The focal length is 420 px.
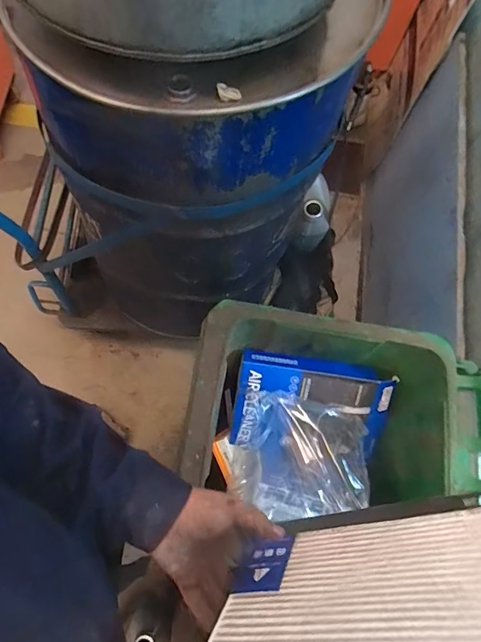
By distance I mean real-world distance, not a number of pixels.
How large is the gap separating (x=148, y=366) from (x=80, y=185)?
0.839 m

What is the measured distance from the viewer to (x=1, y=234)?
1485 millimetres

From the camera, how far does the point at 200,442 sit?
2.434 feet

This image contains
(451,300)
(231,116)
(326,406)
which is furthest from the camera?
(451,300)

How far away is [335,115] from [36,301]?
0.977 m

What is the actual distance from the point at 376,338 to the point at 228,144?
0.469 meters

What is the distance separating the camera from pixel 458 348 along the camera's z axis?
3.269 ft

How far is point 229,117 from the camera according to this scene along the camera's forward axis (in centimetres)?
52.9

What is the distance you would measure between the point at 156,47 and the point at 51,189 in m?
0.648

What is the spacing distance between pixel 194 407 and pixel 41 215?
0.639 meters

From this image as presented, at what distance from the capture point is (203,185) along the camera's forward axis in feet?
2.085

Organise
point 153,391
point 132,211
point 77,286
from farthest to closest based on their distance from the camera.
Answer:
point 153,391 > point 77,286 > point 132,211

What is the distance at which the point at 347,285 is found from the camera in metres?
1.615

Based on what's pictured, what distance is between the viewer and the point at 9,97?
1607 millimetres

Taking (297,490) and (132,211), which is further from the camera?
(297,490)

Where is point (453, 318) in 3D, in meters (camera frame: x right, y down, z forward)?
(0.467, -0.004, 1.019)

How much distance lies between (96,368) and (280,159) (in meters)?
1.058

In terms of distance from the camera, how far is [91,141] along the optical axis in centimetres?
64.5

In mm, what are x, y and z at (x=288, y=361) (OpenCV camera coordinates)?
(94, 90, 930)

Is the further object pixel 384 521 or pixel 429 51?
pixel 429 51

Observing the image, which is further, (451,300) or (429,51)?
(429,51)

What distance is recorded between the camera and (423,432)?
0.892 metres

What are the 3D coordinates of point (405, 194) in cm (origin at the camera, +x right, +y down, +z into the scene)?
(51.6, -40.6, 145.8)
